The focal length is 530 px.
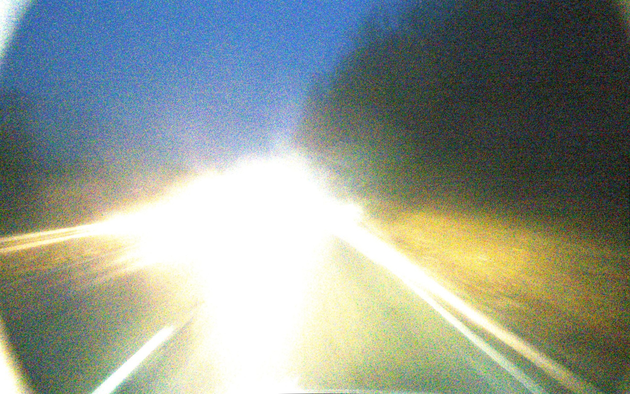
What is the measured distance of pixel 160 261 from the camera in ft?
39.5

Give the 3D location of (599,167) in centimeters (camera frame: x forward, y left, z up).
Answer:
(1060, -560, 50)

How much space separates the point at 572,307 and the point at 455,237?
23.2 feet

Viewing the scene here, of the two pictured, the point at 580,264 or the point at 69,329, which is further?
the point at 580,264

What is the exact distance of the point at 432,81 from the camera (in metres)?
25.7

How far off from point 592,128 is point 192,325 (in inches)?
387

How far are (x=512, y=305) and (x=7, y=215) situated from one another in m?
40.1

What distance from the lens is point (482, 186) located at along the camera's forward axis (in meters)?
17.9

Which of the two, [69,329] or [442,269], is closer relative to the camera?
[69,329]

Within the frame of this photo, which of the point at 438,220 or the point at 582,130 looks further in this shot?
the point at 438,220

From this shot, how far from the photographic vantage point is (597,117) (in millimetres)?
11668

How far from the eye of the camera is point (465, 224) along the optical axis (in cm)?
1452

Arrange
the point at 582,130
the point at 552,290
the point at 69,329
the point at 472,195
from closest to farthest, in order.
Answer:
the point at 69,329 → the point at 552,290 → the point at 582,130 → the point at 472,195

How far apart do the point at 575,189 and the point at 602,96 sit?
208cm

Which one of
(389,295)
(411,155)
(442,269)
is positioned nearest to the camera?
(389,295)

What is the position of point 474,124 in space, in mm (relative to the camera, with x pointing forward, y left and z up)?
(23233, -6788, 2894)

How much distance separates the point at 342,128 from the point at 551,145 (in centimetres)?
4091

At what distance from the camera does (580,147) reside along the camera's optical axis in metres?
13.3

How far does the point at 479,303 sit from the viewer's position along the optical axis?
7.28 m

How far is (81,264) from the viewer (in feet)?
39.2

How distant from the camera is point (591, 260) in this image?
25.2 ft

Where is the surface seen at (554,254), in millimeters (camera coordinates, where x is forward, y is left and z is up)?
(8653, -3826, -948)

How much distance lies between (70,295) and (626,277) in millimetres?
7838
